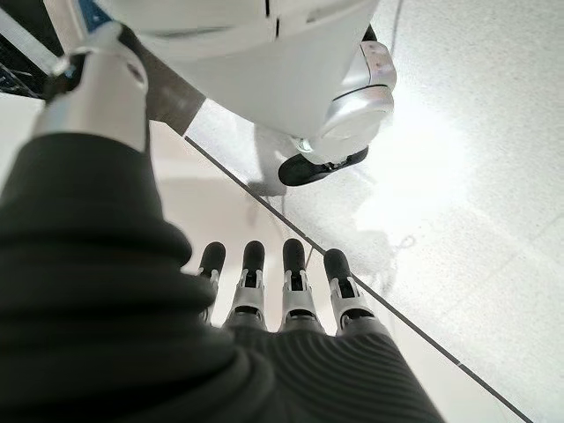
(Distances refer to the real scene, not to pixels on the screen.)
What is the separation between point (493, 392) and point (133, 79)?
0.779 m

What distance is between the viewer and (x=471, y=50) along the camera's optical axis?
1.544 ft

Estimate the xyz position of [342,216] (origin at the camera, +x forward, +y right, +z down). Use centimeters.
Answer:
(56.1, 16.0, 4.1)

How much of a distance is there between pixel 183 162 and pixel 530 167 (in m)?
0.573

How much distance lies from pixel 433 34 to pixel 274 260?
0.466 metres

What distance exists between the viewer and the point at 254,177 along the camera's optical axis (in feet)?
1.949

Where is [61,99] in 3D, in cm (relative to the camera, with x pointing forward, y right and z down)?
(6.1, -4.4, -2.1)

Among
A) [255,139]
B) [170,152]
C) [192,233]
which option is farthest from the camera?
[255,139]

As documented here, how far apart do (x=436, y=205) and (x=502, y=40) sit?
0.932 feet

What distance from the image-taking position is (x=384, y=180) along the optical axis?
531 mm

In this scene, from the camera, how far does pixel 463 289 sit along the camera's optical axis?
1.726ft

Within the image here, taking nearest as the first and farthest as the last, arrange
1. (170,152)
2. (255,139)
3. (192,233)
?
(192,233) → (170,152) → (255,139)

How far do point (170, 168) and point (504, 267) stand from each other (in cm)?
59.4

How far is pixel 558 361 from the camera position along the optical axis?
1.658 ft

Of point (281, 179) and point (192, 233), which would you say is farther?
point (281, 179)

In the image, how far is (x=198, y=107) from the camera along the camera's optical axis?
61.0 centimetres

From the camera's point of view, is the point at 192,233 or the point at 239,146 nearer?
the point at 192,233

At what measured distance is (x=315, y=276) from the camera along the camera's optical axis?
395 millimetres

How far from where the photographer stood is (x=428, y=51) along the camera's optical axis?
0.485 m

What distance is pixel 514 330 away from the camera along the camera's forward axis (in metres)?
0.516

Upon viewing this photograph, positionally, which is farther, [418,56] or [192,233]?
[418,56]

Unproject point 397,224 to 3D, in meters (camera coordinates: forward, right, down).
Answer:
(0.537, 0.257, 0.054)

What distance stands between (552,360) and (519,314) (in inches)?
4.19
